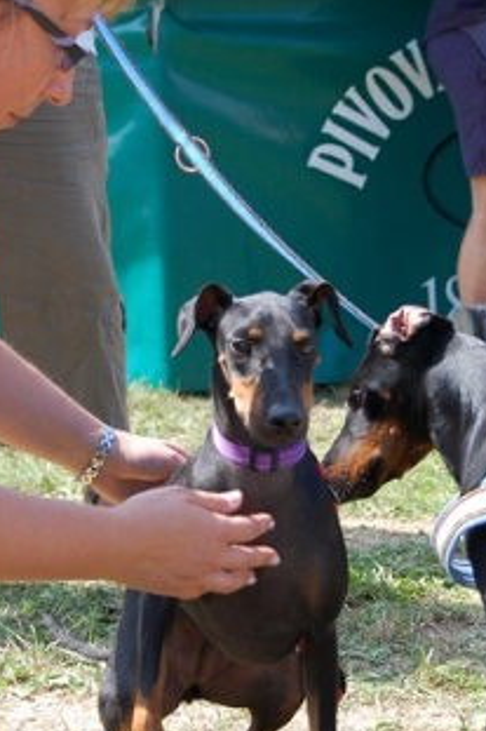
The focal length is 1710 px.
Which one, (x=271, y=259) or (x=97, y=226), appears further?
(x=271, y=259)

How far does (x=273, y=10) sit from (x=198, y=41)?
33 cm

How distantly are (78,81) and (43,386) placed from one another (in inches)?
62.4

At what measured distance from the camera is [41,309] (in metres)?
4.10

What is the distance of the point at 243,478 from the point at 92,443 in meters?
0.33

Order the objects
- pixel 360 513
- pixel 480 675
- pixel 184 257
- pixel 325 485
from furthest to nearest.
pixel 184 257
pixel 360 513
pixel 480 675
pixel 325 485

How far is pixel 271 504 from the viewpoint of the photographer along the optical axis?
2.90m

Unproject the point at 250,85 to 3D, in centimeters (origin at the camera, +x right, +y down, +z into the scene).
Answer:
(3, -110, 675)

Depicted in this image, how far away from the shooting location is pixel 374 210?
22.8 ft

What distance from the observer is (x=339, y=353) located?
6.95 meters

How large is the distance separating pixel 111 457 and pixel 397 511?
241 cm

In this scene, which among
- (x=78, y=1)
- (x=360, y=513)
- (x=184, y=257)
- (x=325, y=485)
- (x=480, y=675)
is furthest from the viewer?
(x=184, y=257)

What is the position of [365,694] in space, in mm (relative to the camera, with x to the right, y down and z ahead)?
(251, 676, 3519)

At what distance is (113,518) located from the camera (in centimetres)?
205

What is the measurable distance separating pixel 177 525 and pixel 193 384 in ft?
15.5

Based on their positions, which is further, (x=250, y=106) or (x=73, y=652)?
(x=250, y=106)

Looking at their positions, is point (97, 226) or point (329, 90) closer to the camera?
point (97, 226)

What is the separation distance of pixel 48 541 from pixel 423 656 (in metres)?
1.86

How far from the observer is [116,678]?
2970 millimetres

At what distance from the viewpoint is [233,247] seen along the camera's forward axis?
6791 millimetres

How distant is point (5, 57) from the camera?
213cm

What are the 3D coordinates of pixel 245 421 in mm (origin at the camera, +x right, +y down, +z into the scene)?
(4, 95, 2899)

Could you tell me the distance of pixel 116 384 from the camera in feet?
13.6
